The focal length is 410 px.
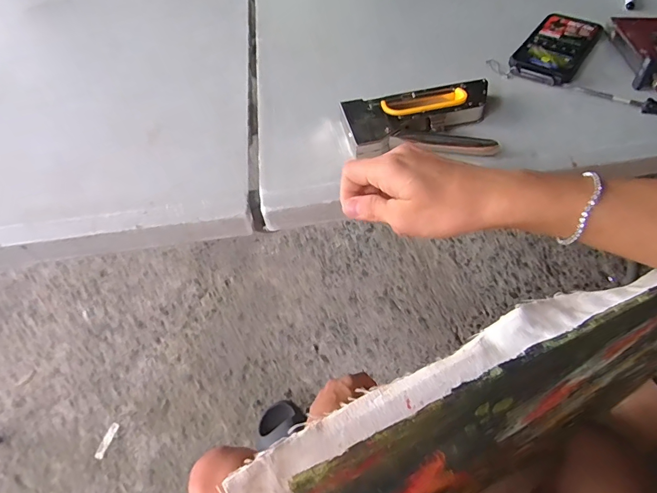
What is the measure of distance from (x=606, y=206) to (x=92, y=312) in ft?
4.300

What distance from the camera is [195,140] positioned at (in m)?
0.465

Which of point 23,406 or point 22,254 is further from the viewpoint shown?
point 23,406

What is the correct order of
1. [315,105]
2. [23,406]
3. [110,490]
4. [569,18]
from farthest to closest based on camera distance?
[23,406] > [110,490] > [569,18] > [315,105]

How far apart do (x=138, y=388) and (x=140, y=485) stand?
218mm

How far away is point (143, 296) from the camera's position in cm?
123.7

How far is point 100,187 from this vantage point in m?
0.430

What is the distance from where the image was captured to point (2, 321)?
123.9 cm

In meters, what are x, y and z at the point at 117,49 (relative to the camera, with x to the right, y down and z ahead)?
(-0.346, -0.329, 0.707)

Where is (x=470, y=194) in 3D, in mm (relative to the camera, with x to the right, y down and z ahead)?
(94, -35, 258)

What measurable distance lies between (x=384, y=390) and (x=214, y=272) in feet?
3.673

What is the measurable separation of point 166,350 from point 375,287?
0.581 meters

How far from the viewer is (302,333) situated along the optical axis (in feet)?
3.640

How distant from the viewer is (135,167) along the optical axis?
1.465ft

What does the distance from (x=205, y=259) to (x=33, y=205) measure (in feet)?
2.885

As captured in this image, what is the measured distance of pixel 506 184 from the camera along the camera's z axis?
0.251 meters

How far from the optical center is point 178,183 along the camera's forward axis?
428 millimetres

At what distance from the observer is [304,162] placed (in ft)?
1.406

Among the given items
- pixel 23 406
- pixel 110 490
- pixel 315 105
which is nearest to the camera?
pixel 315 105

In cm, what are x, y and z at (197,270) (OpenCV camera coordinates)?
(-38.6, 7.0, 127.3)

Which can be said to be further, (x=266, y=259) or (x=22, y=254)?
(x=266, y=259)

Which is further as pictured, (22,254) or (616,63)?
(616,63)

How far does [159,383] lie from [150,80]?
30.67 inches
